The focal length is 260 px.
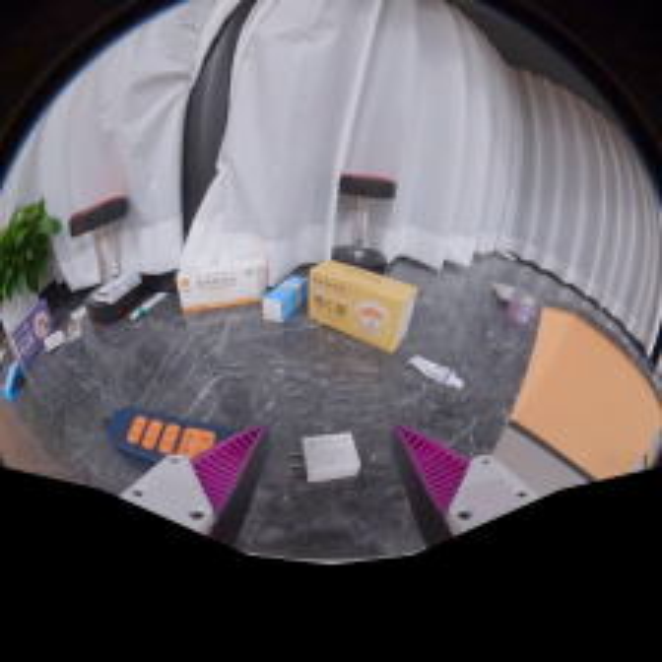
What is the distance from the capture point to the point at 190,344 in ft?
1.29

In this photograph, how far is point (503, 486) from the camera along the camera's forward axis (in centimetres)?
6.8

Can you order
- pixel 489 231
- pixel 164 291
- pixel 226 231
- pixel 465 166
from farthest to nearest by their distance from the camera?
pixel 489 231
pixel 465 166
pixel 164 291
pixel 226 231

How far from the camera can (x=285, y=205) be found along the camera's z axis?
0.47 m

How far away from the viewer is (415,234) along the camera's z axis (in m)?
0.77

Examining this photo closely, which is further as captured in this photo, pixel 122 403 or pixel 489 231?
pixel 489 231

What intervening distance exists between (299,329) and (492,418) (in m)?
0.35

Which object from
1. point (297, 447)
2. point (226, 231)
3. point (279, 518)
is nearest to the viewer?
point (279, 518)

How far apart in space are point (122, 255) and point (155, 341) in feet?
0.96

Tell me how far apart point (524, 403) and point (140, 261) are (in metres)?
1.89

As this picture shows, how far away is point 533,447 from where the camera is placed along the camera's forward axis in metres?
1.12

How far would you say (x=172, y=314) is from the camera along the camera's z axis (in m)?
0.47

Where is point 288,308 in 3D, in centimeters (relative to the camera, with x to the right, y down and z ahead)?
(-8.1, -4.0, 48.1)

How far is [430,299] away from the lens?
59.9 centimetres

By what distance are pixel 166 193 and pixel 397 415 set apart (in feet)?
1.89

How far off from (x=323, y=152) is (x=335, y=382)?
18.57 inches

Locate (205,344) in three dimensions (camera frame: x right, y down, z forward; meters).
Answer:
(-0.211, 0.024, 0.397)

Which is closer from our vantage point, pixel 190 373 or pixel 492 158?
pixel 190 373

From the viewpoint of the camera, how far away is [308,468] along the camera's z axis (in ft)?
0.71

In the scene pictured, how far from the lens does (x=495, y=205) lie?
971 millimetres

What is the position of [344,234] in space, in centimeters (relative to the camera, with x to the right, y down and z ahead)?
(3.6, -26.8, 69.4)

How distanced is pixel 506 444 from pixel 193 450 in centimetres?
164.0

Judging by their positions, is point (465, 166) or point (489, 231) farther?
point (489, 231)
